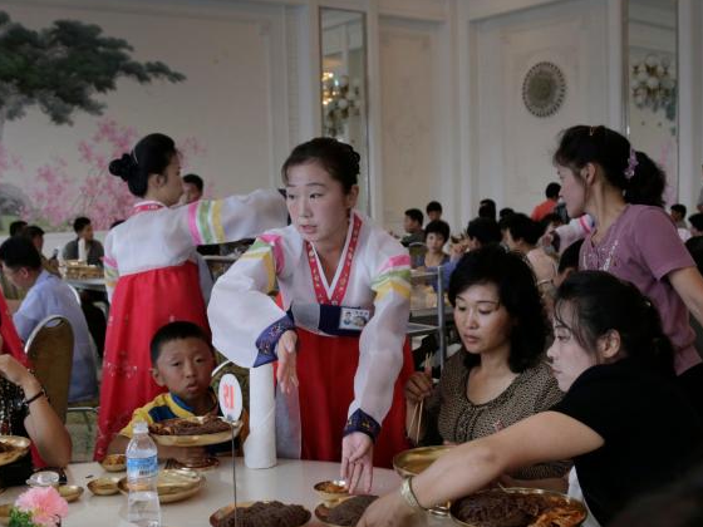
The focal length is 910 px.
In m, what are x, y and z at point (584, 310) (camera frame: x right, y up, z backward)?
(0.51, -0.10, -2.02)

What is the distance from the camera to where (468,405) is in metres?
2.74

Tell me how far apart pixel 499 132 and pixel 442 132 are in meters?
0.82

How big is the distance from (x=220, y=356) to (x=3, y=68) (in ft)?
22.3

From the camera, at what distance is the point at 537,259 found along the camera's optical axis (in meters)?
4.90

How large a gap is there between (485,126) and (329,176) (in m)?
11.0

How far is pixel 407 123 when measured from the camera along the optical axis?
13.1 metres

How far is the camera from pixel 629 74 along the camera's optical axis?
444 inches

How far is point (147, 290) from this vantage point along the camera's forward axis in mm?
3876

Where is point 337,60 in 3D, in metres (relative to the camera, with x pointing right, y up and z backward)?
(-0.20, 2.72, -12.33)

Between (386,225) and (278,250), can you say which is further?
(386,225)

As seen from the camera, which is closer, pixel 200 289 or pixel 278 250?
pixel 278 250

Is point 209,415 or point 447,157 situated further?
point 447,157

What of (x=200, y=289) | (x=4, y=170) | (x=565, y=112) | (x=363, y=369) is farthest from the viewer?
(x=565, y=112)

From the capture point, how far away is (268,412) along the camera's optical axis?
2473 millimetres

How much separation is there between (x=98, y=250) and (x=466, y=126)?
6.12 metres

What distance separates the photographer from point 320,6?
11.9 m

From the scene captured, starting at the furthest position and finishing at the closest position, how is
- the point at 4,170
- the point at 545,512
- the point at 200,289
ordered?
the point at 4,170
the point at 200,289
the point at 545,512

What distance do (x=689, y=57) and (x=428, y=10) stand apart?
3.81 metres

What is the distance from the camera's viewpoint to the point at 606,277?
2.06 meters

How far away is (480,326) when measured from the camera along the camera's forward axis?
2679mm

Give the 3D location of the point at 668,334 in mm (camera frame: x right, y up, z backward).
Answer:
(990, -223, -2878)

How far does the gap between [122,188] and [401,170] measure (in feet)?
13.7
